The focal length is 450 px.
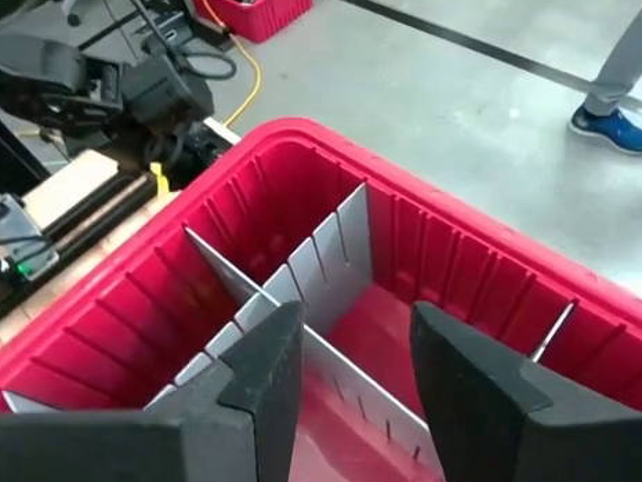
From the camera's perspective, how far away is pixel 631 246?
1.40m

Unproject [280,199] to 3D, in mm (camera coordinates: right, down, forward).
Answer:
(-41, -43, 464)

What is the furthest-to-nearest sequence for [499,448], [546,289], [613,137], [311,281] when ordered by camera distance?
[613,137] > [311,281] > [546,289] > [499,448]

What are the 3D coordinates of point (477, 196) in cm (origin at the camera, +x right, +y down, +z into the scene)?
(55.0, -15.6, 158.2)

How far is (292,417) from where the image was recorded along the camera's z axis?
0.09 m

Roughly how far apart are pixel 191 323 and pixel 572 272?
35.9 centimetres

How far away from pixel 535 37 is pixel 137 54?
6.355ft

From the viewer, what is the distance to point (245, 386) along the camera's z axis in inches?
2.56

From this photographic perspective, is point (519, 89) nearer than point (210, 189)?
No

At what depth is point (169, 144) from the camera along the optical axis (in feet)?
1.57

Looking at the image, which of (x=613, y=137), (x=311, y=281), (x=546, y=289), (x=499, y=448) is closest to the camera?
(x=499, y=448)

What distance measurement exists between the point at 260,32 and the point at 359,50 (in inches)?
19.48

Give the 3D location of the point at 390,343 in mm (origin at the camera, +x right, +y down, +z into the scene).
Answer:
(75, 111, 486)

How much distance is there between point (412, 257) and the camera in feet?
1.37

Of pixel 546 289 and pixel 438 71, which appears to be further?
pixel 438 71

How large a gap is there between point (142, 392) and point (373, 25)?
2.18 meters

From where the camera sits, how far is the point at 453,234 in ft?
1.11

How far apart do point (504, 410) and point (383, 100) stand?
1967 mm

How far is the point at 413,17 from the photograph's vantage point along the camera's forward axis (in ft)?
7.27

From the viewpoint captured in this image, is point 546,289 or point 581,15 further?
point 581,15

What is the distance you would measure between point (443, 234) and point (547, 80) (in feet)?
6.04

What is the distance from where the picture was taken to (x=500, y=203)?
5.092ft

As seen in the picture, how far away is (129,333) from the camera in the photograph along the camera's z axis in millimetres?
413
